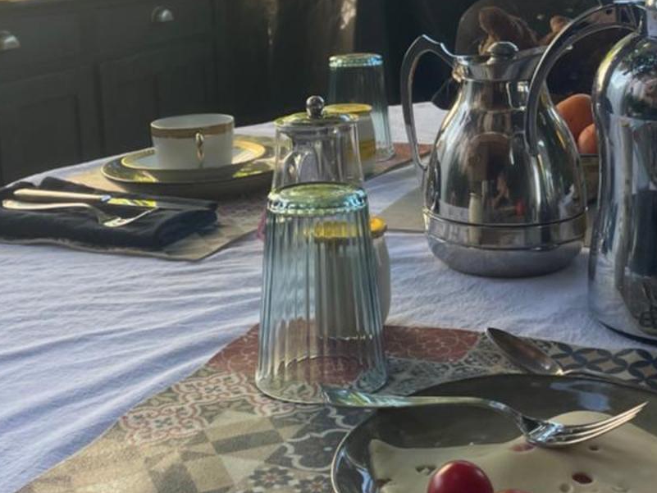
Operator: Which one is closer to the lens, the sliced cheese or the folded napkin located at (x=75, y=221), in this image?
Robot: sliced cheese
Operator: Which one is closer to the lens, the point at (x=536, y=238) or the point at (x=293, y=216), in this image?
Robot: point at (x=293, y=216)
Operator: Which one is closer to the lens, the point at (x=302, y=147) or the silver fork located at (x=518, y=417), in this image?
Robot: silver fork located at (x=518, y=417)
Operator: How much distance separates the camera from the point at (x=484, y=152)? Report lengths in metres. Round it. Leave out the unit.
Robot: 1.2
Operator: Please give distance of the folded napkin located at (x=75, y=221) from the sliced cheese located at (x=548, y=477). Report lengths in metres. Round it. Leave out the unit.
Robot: 0.6
